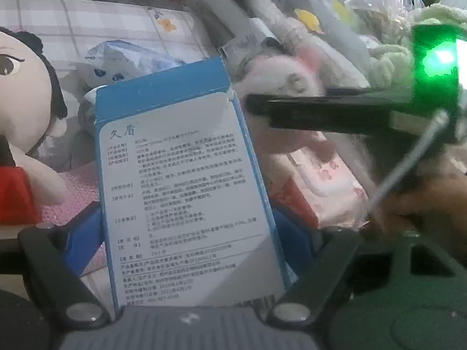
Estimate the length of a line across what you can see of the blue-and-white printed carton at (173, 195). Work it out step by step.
Real size ≈ 6.9 cm
Endpoints: (103, 214), (259, 172)
Size in pixels = √((259 - 103)² + (214 - 172)²) = 162 px
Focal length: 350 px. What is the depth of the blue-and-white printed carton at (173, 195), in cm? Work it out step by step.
Depth = focal length · real size / size in pixels = 350 · 6.9 / 162 = 14.9 cm
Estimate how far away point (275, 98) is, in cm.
28.2
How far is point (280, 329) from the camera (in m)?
0.056
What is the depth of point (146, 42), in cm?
53.5
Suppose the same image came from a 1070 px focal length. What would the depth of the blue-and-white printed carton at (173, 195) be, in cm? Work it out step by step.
Depth = focal length · real size / size in pixels = 1070 · 6.9 / 162 = 45.6 cm
